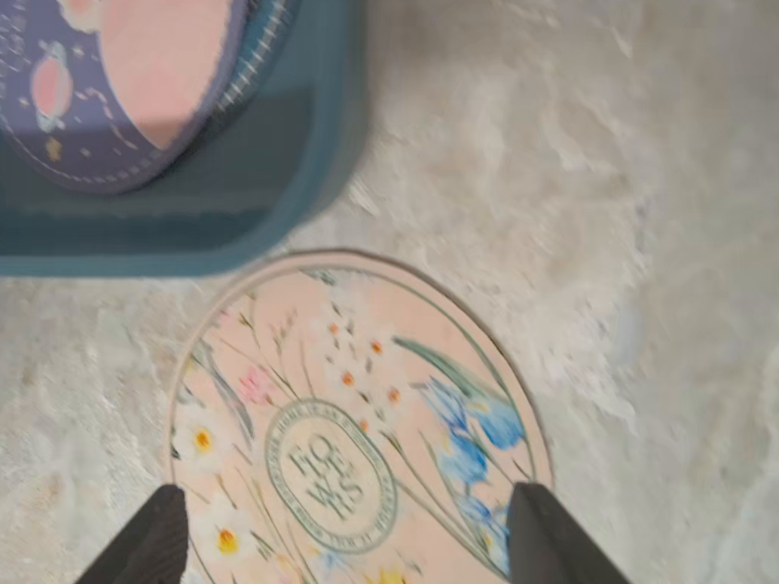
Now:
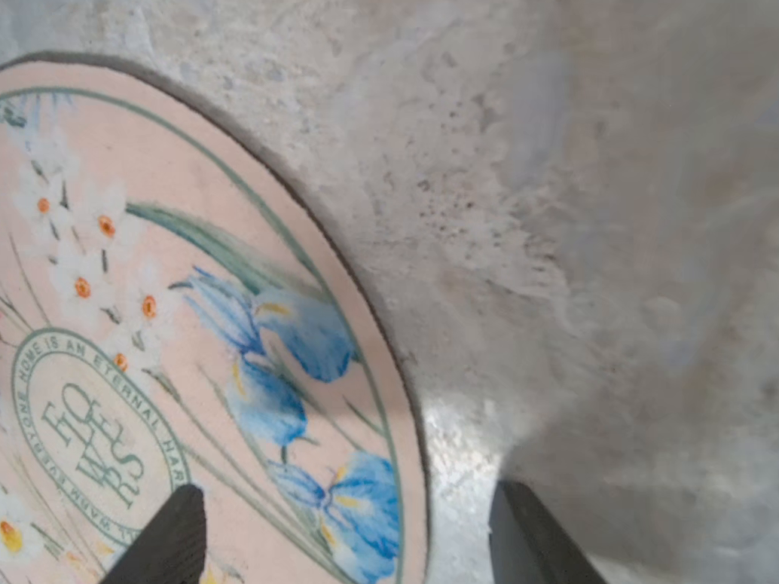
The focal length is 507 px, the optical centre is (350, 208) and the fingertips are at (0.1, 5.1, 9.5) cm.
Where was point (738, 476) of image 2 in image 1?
[710, 513]
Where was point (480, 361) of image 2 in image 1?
[588, 445]
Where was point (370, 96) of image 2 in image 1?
[546, 311]
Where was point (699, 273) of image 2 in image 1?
[694, 415]
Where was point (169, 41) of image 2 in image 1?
[437, 262]
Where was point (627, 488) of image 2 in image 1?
[658, 517]
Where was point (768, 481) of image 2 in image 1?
[723, 516]
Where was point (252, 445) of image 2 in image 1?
[446, 483]
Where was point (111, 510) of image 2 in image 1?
[327, 523]
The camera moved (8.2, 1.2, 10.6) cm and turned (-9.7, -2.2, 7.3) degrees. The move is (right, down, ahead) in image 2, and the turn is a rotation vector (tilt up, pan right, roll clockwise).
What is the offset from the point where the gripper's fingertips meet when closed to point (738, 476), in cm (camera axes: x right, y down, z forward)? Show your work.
Match in image 1: (710, 513)
Lens distortion: small, but non-square pixels can throw off triangulation
Depth by eye ≈ 8.0 cm
Right of the camera ≈ 6.1 cm
Down from the camera ≈ 3.9 cm
Offset = (right, down, depth) - fingertips = (6.1, 3.9, 8.0) - (0.1, 5.1, 9.5) = (6.0, -1.2, -1.5) cm
Would the fingertips close on that exact spot? no
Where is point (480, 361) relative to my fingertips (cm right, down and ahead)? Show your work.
Match in image 1: (588, 445)
Lens distortion: small
With the camera's turn undone = (588, 445) rotated by (9.7, 2.2, -7.3) degrees = (620, 320)
Shift in x = 620 - 480 = 140 px
Pixels from centre = 620 - 350 = 270 px
Depth = (focal length · move right - pixels from centre · move ahead) / shift = (507 · 8.2 - 270 · 10.6) / 140 = (4157.4 - 2862) / 140 = 1295.4 / 140 = 9.3 cm
Right of the camera ≈ 2.4 cm
Down from the camera ≈ 2.6 cm
Offset = (right, down, depth) - fingertips = (2.4, 2.6, 9.3) - (0.1, 5.1, 9.5) = (2.3, -2.5, -0.2) cm
Would the fingertips close on that exact spot? no
